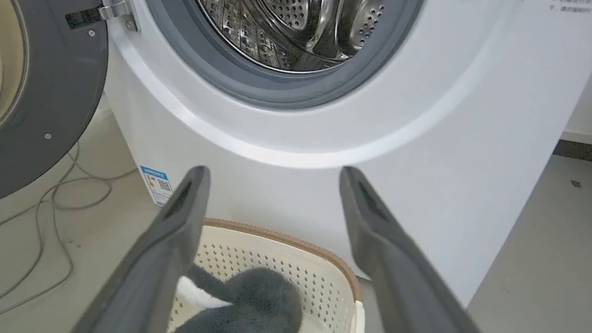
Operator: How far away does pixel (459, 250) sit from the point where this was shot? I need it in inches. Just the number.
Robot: 16.8
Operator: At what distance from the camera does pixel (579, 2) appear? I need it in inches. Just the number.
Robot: 9.3
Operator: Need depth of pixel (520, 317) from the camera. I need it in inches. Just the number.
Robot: 20.6
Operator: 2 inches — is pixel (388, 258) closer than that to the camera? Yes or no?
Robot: No
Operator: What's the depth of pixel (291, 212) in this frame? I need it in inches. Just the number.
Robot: 20.1
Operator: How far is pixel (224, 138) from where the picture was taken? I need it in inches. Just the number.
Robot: 19.0
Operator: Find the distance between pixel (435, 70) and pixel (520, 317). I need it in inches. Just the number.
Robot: 17.2
